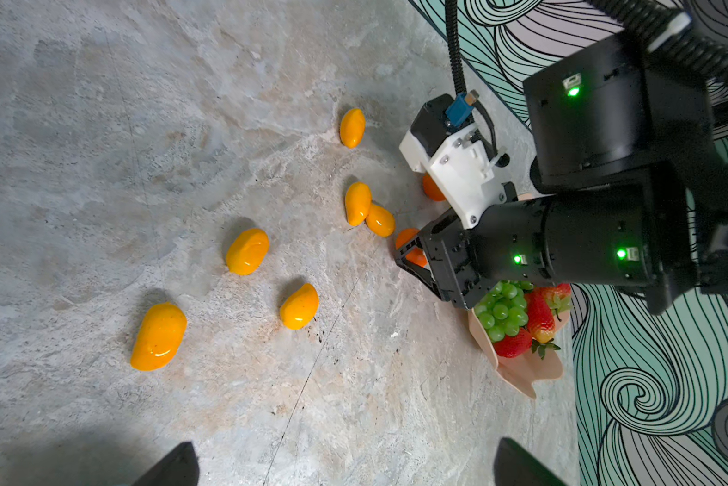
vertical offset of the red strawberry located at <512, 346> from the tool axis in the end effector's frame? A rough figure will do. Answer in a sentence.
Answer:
You'd move 7 inches down.
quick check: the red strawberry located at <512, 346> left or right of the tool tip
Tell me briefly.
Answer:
Easy: right.
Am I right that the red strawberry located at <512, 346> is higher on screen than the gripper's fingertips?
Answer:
Yes.
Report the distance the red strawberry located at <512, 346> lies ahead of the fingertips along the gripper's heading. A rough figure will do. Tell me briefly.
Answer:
Something like 10 inches.
